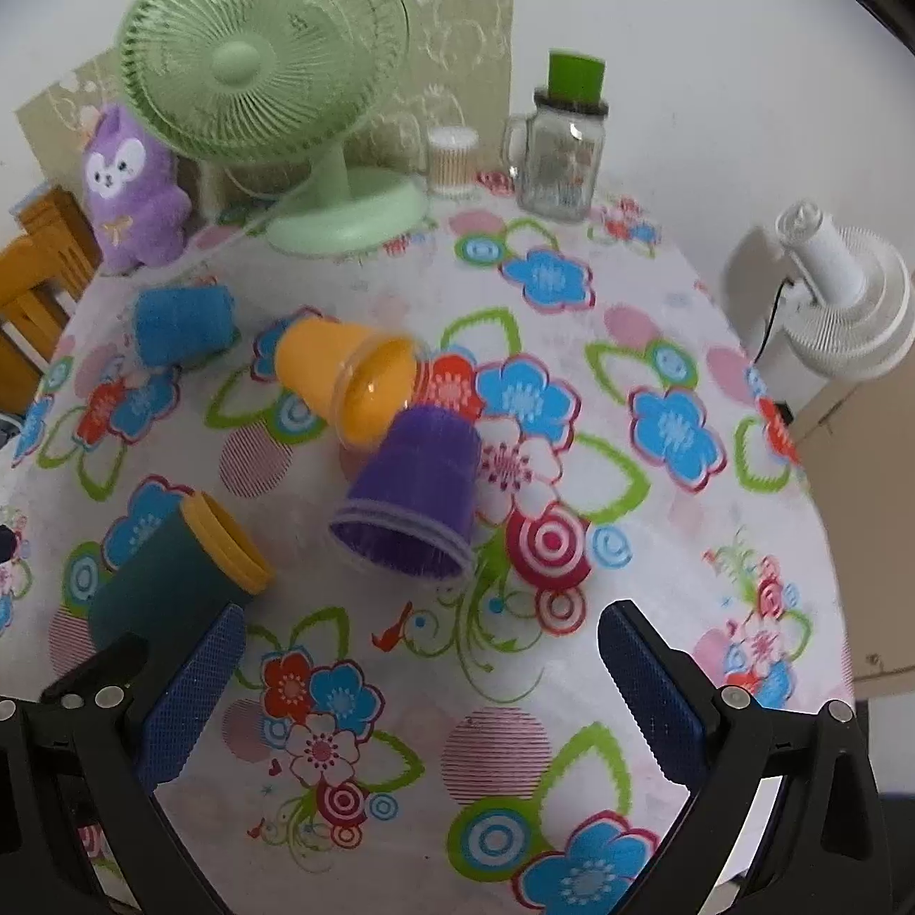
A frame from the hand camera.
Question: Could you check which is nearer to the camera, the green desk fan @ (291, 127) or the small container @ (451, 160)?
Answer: the green desk fan

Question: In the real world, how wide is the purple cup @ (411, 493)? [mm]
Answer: 58mm

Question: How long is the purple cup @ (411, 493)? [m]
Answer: 0.092m

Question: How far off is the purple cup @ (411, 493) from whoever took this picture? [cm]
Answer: 18.5cm

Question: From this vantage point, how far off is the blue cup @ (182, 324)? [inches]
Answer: 11.0in

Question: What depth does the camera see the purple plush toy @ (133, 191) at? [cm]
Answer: 30.7cm

